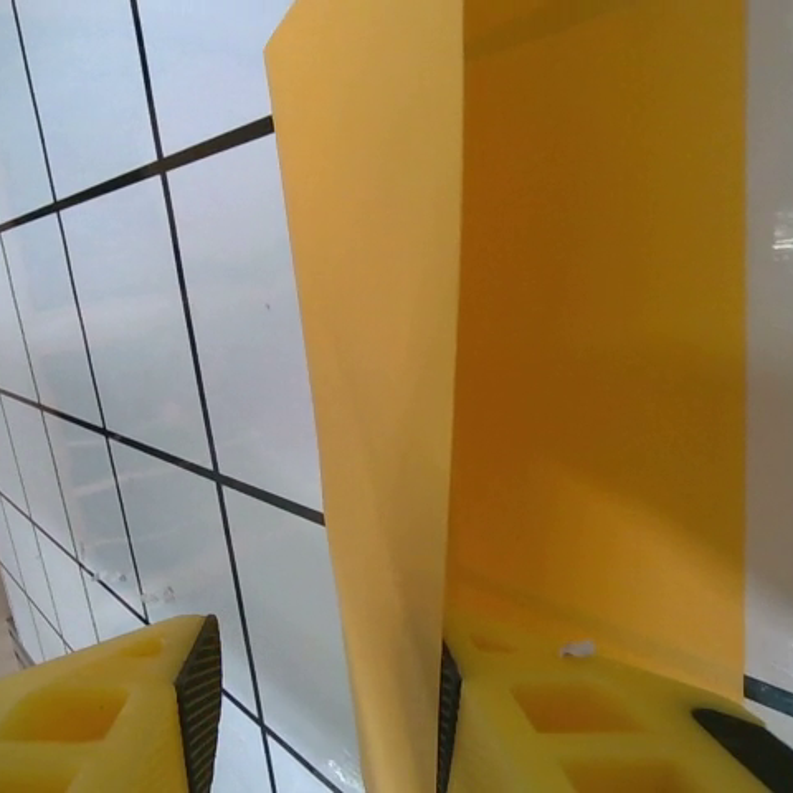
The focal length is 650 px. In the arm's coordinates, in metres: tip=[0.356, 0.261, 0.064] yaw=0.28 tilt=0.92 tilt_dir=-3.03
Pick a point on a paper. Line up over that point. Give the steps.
Paper: pixel (567, 331)
Going straight down, the gripper lands at: (527, 529)
Offset right in the image: about 0.004 m
Offset up in the image: about 0.038 m
Image right, in the arm's axes = (cos(yaw), sin(yaw)) = (cos(0.28), sin(0.28)) = (0.961, 0.276)
Image up, in the arm's axes = (-sin(yaw), cos(yaw)) = (-0.276, 0.961)
Move = offset right * image right + offset up * image up = 0.004 * (0.961, 0.276) + 0.038 * (-0.276, 0.961) = (-0.007, 0.038) m
Target = tip + move = (0.356, 0.261) + (-0.007, 0.038) = (0.349, 0.299) m
Distance to move = sqrt((-0.007)^2 + 0.038^2) = 0.039 m
Lined up already (within 0.02 m)? 0.039 >= 0.02, so no
